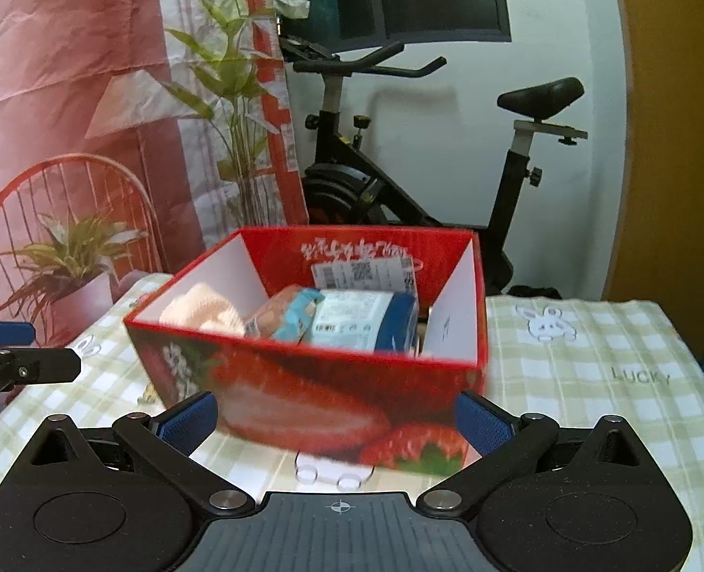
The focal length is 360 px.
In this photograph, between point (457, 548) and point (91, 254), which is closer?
point (457, 548)

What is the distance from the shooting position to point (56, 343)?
0.513m

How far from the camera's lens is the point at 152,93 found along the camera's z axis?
603mm

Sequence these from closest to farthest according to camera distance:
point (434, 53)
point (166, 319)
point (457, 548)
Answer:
point (457, 548)
point (166, 319)
point (434, 53)

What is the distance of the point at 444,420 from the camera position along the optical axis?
23.0 centimetres

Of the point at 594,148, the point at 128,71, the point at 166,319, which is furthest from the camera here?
the point at 594,148

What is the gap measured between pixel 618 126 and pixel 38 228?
1248 millimetres

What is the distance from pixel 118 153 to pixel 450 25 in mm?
1210

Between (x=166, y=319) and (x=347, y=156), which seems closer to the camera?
(x=166, y=319)

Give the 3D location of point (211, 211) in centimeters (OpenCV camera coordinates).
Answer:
(-33.8, -18.4, 82.6)

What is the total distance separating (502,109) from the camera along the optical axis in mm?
1047

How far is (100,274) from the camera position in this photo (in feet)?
1.938

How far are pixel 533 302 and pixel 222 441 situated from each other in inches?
17.85

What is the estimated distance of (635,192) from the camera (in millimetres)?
487

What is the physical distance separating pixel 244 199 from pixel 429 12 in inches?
40.40

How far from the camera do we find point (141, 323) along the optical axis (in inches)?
10.86

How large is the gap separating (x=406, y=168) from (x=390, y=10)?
68.4 cm

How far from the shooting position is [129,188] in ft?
2.020

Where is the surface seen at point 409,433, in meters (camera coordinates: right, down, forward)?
(0.042, 0.105, 0.245)

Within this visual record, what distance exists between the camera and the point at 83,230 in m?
0.542

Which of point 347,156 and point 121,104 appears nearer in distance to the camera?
point 121,104

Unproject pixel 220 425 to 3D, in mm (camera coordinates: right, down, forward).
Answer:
(-127, 134, 318)

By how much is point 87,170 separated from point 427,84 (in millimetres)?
1082
